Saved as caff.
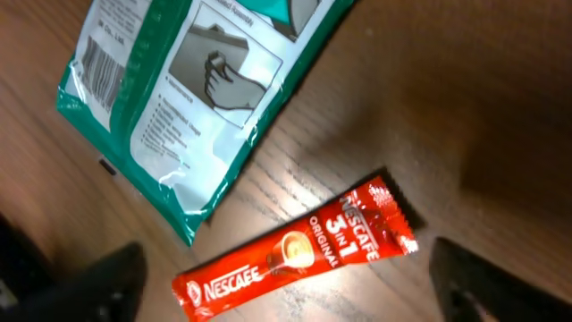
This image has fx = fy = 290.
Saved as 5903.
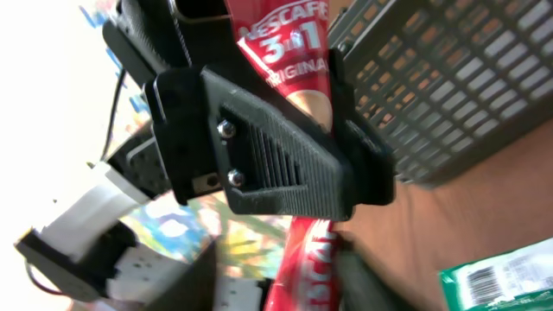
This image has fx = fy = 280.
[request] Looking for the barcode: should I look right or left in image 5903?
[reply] right
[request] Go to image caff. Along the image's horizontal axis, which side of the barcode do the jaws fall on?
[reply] right
